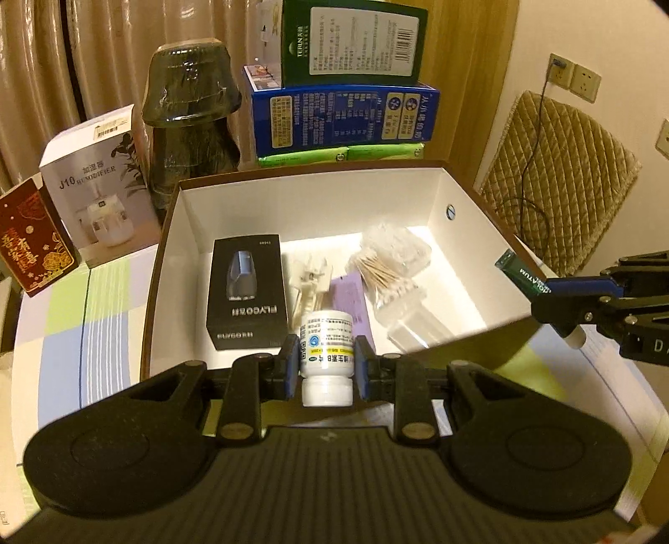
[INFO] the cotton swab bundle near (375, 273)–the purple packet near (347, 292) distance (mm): 46
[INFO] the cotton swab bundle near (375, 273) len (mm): 59
